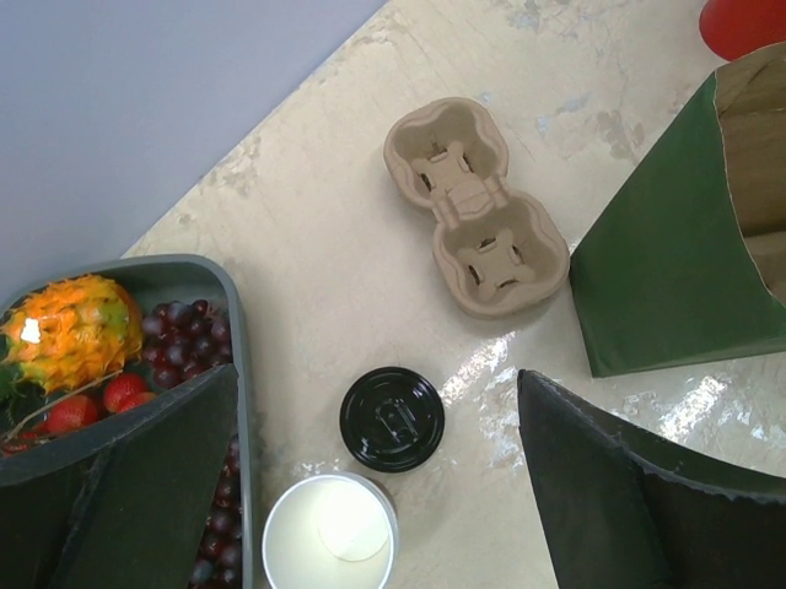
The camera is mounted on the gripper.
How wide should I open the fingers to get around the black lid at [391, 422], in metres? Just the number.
0.088
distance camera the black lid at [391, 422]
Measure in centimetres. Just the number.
41.9
